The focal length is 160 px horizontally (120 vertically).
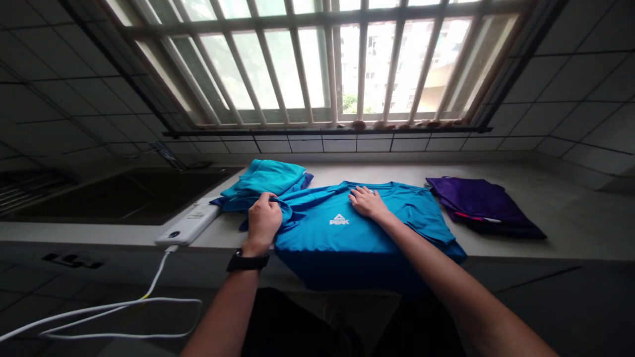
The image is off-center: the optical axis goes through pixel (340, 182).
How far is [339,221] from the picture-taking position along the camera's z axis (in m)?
0.401

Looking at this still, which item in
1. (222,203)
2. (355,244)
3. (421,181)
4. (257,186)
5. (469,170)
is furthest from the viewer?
(469,170)

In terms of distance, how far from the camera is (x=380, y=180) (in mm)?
577

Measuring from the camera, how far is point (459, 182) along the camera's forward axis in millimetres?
499

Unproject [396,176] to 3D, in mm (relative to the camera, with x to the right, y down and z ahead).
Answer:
(212, -32, 596)

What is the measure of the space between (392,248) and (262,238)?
261mm

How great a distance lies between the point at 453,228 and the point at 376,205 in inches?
7.43

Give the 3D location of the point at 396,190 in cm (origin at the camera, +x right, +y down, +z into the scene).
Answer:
(18.3, 3.1, 51.3)

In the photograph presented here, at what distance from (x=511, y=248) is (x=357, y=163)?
0.594 meters

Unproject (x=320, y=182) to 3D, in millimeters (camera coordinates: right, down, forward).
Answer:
(-73, -2, 557)

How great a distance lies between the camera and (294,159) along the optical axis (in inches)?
29.30

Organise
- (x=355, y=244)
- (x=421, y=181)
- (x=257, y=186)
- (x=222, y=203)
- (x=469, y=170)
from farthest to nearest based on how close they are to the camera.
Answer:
(x=469, y=170), (x=421, y=181), (x=222, y=203), (x=257, y=186), (x=355, y=244)

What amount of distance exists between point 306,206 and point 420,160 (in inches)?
23.59

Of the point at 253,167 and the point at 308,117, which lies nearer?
the point at 253,167

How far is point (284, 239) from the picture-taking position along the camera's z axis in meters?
0.357

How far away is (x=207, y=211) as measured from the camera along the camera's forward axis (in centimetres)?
41.7

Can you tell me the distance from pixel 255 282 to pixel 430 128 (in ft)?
2.597

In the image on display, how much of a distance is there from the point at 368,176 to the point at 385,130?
0.262m

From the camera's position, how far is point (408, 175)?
1.997ft

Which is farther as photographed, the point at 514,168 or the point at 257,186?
the point at 514,168

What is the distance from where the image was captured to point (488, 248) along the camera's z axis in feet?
1.060

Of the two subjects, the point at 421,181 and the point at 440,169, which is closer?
the point at 421,181

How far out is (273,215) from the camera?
12.25 inches
